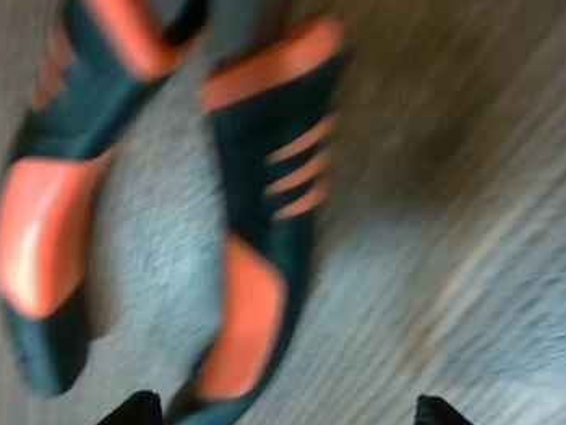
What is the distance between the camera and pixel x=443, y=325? around 10 cm
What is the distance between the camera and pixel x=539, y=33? around 7 cm
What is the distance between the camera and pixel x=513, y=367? around 10 cm
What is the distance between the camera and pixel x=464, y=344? around 10 cm
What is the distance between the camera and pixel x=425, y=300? around 10 cm
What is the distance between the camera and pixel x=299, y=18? around 8 cm
